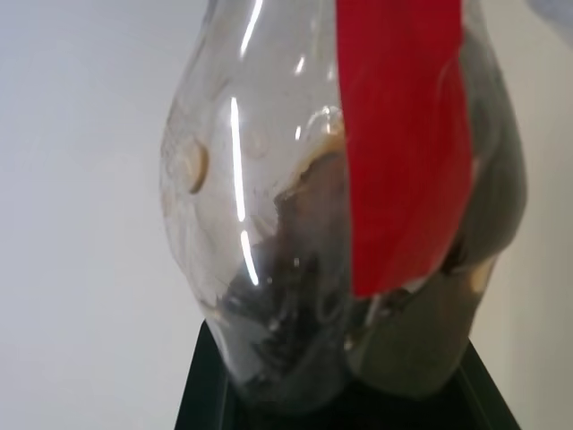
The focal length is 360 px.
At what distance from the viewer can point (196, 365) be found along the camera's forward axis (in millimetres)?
64

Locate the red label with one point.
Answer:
(403, 152)
